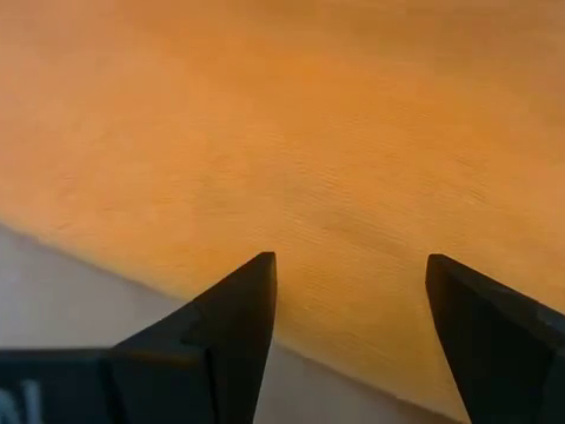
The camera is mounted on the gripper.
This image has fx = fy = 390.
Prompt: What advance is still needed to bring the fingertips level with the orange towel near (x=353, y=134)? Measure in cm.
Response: 4.9 centimeters.

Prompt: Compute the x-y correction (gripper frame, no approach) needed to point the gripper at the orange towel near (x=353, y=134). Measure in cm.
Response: Right: 0.3 centimeters, up: 3.3 centimeters.

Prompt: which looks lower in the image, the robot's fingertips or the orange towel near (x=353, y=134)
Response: The robot's fingertips.

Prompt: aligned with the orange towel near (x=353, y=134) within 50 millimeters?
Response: Yes.

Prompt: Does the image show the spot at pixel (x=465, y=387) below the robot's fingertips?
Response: Yes.

